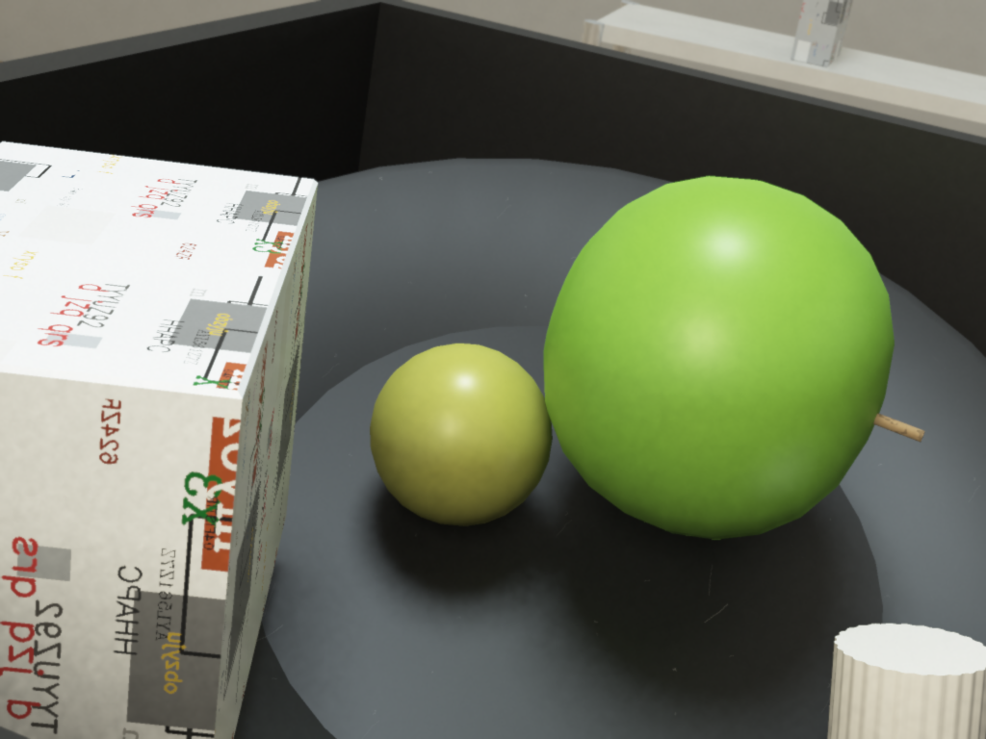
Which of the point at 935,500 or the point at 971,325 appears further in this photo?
the point at 971,325

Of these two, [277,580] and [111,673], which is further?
[277,580]

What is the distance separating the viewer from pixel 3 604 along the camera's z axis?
0.225 m

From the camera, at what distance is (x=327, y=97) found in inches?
20.13

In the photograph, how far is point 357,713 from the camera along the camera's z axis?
0.332 meters

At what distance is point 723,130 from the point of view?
0.496m

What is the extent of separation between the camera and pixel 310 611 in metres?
0.348

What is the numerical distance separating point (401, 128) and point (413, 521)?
0.668 ft

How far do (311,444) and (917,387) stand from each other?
5.88 inches

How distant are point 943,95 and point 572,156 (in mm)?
1184

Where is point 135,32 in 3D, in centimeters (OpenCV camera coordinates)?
(-94.4, -89.0, 435.2)

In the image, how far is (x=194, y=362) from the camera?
224mm

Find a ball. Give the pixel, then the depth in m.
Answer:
(460, 434), 0.341 m

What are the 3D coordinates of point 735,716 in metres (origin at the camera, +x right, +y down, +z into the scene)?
(0.050, 0.072, 0.344)

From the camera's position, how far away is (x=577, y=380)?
0.331 m

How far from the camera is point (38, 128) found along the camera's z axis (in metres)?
0.378

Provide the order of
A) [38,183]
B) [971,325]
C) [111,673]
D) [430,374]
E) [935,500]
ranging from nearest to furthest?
[111,673]
[38,183]
[430,374]
[935,500]
[971,325]

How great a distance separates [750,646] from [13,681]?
0.581ft
